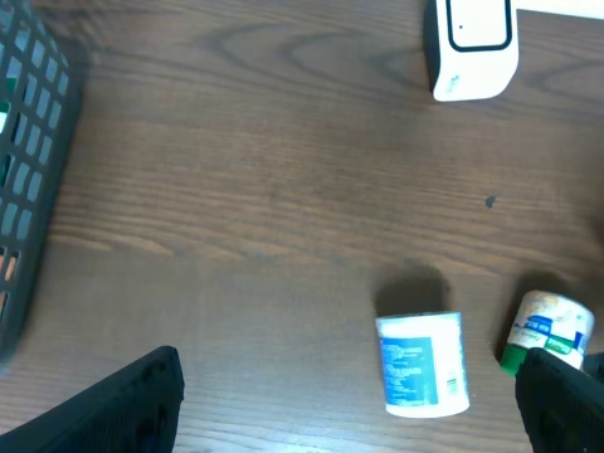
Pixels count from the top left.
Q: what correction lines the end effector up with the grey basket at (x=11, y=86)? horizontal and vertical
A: 28.2 centimetres to the left, then 2.8 centimetres up
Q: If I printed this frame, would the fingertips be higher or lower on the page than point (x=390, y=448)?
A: higher
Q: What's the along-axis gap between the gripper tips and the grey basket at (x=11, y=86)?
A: 28.6 centimetres
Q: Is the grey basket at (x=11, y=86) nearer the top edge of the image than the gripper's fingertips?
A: yes
